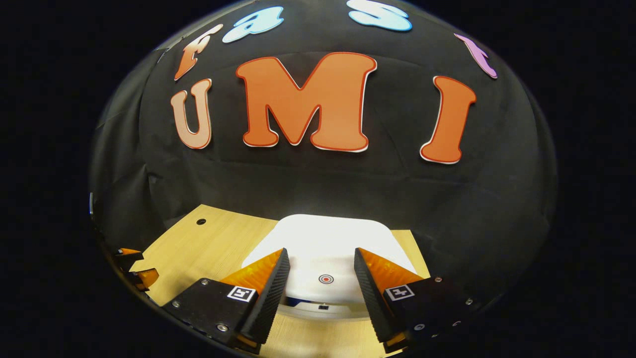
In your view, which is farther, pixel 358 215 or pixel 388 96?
pixel 358 215

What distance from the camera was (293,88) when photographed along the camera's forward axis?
0.936 ft

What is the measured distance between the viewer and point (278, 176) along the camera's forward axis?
44.5cm

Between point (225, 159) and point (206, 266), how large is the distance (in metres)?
0.408

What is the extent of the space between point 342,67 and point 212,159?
0.501 meters

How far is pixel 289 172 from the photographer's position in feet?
1.403

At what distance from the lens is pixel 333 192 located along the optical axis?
0.445 meters

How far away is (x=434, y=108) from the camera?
251 mm

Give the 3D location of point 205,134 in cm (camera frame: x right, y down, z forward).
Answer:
(-37.0, -17.8, 40.1)

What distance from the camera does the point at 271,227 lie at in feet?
1.832

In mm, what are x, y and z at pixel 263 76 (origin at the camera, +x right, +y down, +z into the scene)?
(-128, -279, 271)

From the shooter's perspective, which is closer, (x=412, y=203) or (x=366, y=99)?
(x=366, y=99)

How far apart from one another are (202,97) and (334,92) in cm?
40.3

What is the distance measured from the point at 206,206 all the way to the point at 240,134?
1.759ft

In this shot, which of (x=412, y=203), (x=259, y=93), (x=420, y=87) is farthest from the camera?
(x=412, y=203)

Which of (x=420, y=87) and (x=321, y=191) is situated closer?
(x=420, y=87)

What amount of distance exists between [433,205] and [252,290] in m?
0.528

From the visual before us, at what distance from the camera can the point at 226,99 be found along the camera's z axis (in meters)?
0.320

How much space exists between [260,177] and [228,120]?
21.8cm

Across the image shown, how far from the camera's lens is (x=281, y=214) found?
0.556 m

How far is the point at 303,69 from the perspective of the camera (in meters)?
0.254

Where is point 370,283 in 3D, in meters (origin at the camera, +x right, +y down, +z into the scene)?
(0.034, 0.076, 0.083)

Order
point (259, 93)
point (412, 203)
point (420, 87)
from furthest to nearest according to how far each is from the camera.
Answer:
1. point (412, 203)
2. point (259, 93)
3. point (420, 87)
